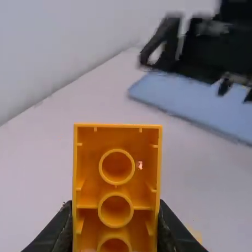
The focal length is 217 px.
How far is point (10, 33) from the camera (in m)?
0.46
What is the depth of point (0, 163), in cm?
42.5
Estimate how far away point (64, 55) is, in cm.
64.6
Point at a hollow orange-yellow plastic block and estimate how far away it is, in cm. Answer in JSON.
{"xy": [116, 190], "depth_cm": 7.8}
